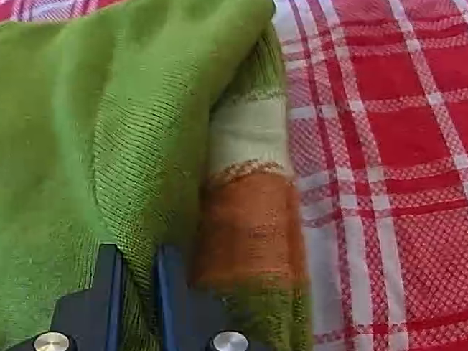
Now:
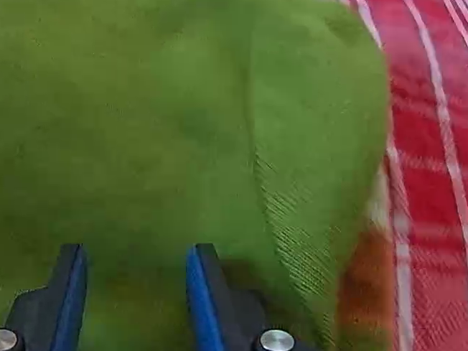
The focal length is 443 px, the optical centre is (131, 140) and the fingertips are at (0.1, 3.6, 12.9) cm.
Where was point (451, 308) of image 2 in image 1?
[452, 249]
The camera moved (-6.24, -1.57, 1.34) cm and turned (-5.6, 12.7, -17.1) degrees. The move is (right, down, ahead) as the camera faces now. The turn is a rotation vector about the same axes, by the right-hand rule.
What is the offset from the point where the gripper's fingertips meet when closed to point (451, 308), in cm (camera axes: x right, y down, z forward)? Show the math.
In image 1: (452, 249)
Lens distortion: too large to triangulate
Estimated depth ≈ 13.8 cm
Right of the camera ≈ 13.3 cm
Down from the camera ≈ 6.9 cm
Offset = (right, down, depth) - fingertips = (13.3, 6.9, 13.8) - (0.1, 3.6, 12.9) = (13.2, 3.3, 0.9) cm
Is that point where the fingertips would close? no
